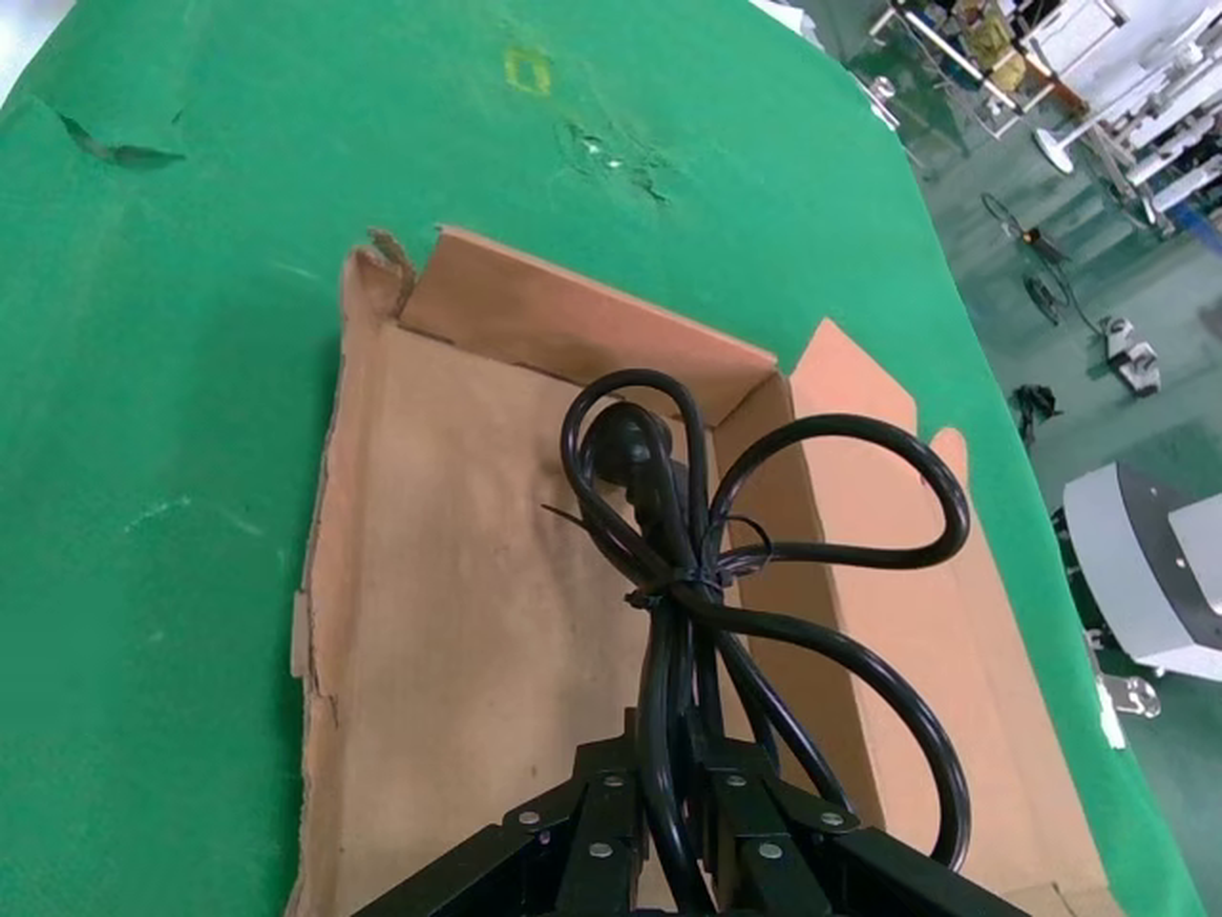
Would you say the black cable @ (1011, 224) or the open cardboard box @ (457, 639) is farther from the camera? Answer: The black cable
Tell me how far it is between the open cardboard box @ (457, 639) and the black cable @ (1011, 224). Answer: Approx. 4.015 meters
